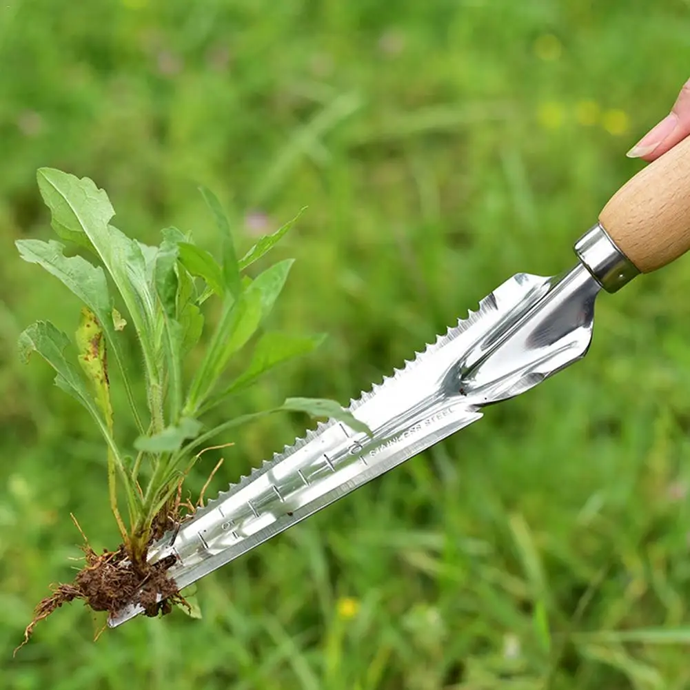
1. From end to end, how long is the stainless steel blade near column 395, row 419? Give it in inches. A rough figure will do. Answer in JSON.
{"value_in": 8}
2. what is distance of the green leaf near column 107, row 244 to the camera
Give it in inches. A rough figure will do. Answer in JSON.
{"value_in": 17}
3. What would a ruler say the green leaf near column 107, row 244 is, lengthwise? Give it in inches. A rough figure will do. Answer in JSON.
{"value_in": 3}
4. Check the length of the plant root near column 126, row 571. Give it in inches. A rough figure will do. Answer in JSON.
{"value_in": 4}
5. Does the plant root near column 126, row 571 fit in 1 inch of space side to side? Answer in JSON.
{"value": false}
